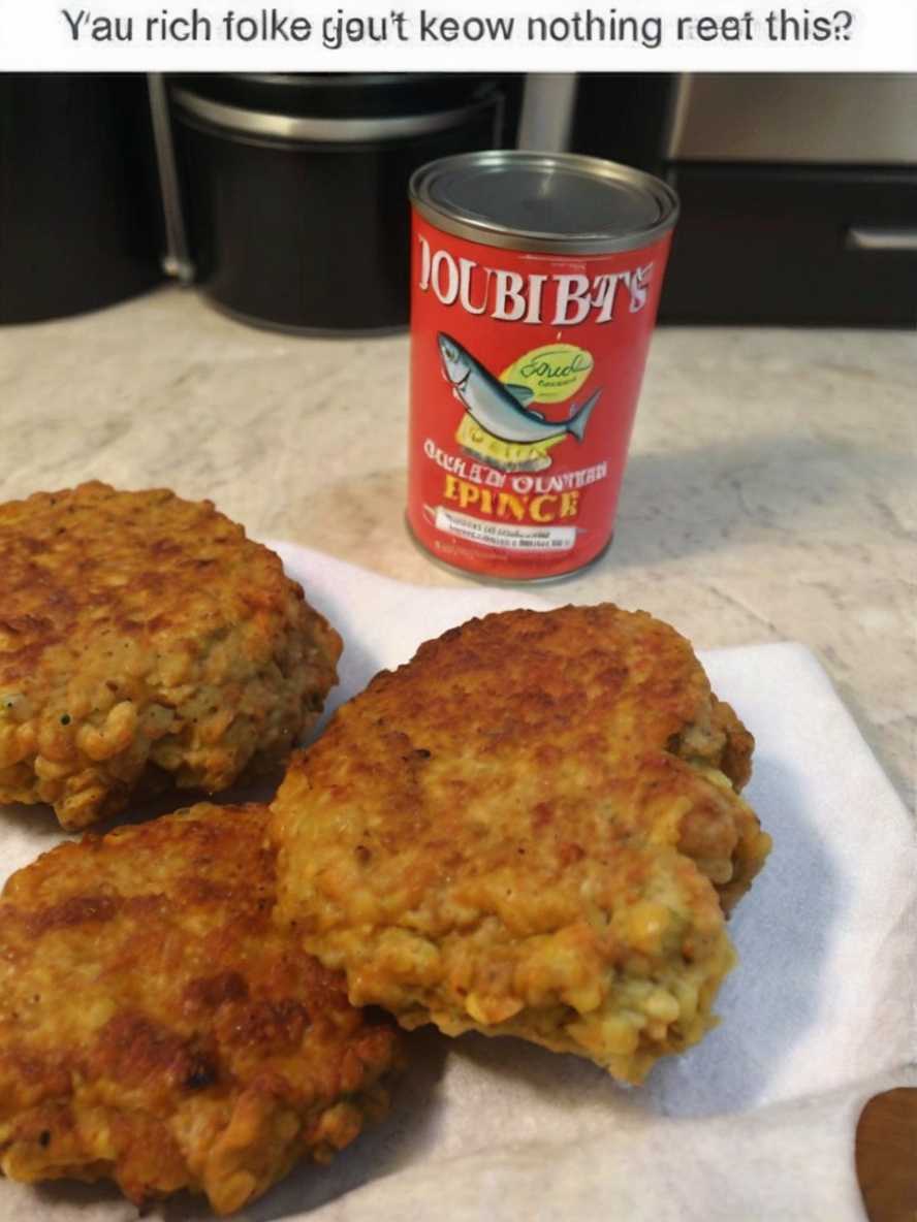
> For the can rim and the dark kitchen canister at (314, 188), whose distance to the camera is larger?
It would be the dark kitchen canister.
> So how far away from us is the salmon can in this picture?
The depth is 40.9 cm.
> dist the salmon can at (529, 352) to the metal can lid at (544, 200)?
Close to 4.6 cm.
> Is point (873, 283) at a shallower depth than point (641, 569)?
No
> what is distance of the metal can lid at (544, 200) to the camera
It's roughly 42.3 cm from the lens.
> Ranking point (119, 123) and point (547, 375) by distance from the camera, which comes out farther?
Farther: point (119, 123)
